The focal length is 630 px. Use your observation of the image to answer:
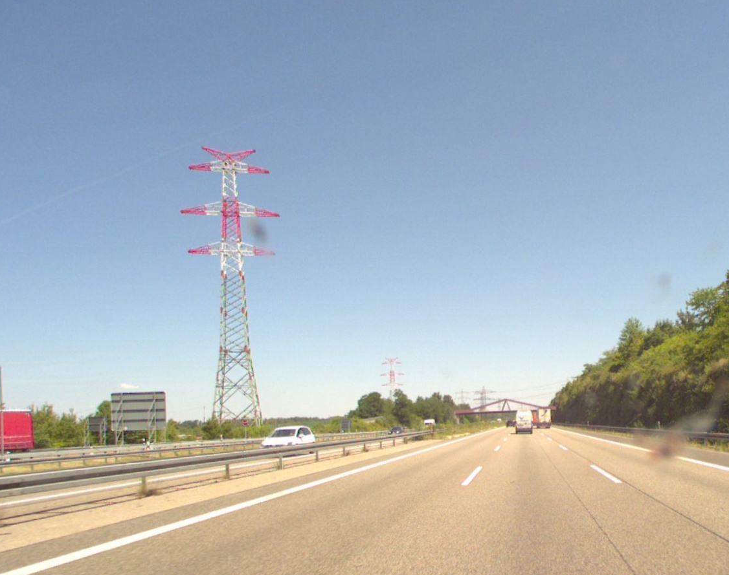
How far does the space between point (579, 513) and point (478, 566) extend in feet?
13.1

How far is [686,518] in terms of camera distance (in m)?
8.18

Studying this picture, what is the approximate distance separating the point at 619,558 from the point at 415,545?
8.33 ft

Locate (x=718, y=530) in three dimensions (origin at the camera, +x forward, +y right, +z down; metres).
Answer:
(7.21, 4.71, 3.12)

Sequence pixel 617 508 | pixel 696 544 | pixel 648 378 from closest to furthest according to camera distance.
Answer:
1. pixel 696 544
2. pixel 617 508
3. pixel 648 378

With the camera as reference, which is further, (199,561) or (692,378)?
(692,378)

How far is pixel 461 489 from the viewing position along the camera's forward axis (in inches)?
537

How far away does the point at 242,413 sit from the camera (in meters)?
75.1

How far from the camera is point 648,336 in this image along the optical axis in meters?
72.9

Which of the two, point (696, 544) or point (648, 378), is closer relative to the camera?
point (696, 544)

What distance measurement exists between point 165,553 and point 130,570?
0.84 metres

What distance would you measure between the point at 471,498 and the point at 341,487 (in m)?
4.08

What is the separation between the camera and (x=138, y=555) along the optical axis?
25.4ft

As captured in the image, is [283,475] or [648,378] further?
[648,378]

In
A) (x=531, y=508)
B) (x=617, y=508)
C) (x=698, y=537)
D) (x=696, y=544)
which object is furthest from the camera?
(x=531, y=508)

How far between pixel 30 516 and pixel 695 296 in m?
49.2

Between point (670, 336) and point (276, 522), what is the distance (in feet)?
237

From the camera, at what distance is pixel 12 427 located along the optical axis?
57740 millimetres

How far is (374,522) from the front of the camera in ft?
30.9

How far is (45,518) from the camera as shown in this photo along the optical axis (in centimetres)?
1183

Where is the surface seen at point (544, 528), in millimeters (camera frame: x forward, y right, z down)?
(8020, 2470, 3263)

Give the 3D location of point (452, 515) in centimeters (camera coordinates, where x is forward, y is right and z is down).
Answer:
(968, 140, 360)

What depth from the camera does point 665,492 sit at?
11442 millimetres
